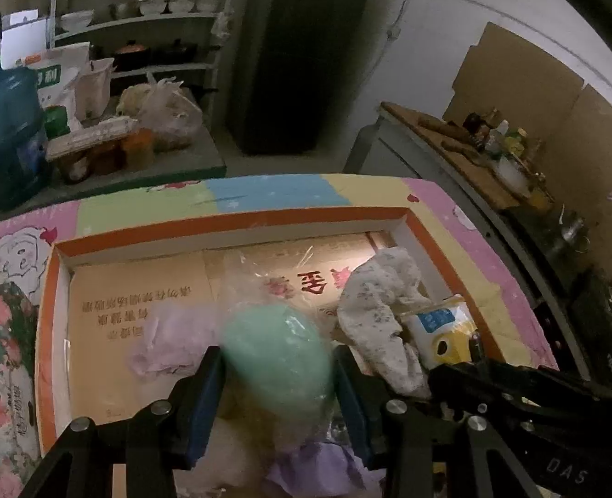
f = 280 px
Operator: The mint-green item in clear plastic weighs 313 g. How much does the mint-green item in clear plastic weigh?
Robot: 313 g
Operator: How far is the crumpled pale lilac cloth at [168, 344] from me, looking through this camera? Round it.
Robot: Around 11 cm.
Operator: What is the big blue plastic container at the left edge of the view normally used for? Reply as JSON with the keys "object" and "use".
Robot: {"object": "big blue plastic container", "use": "holding drinking water"}
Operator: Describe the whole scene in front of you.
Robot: My black gripper is over an open box with an orange rim, with a mint-green item in clear plastic between its fingers. The box holds crumpled cloth-like items and a yellow and blue packet, and it sits on a colourful tablecloth. Behind it is a kitchen area with shelves of bowls and pots, bags on a low surface, and a counter with bottles.
Operator: How long would a straight line from the point at [232, 455] to point [123, 427] be? Round it.
Robot: Around 5 cm.
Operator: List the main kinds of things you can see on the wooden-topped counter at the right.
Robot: Bottles, a pale bowl, a metal pot
Operator: please estimate depth for the point at [232, 455]
Round it.
Robot: Around 9 cm.
